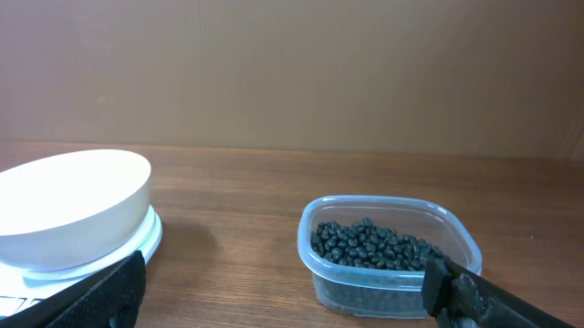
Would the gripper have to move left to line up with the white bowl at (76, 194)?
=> Yes
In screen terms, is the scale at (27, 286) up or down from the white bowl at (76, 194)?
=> Down
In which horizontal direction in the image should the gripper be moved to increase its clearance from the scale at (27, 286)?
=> Right
